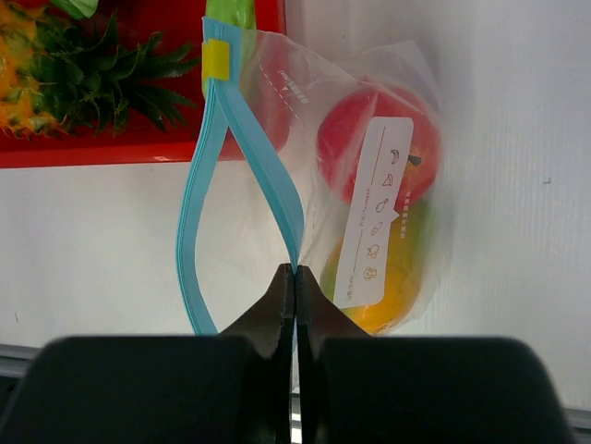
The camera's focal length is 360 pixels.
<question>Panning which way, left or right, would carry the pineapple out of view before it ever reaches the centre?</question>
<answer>Right</answer>
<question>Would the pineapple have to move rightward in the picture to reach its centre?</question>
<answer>Yes</answer>
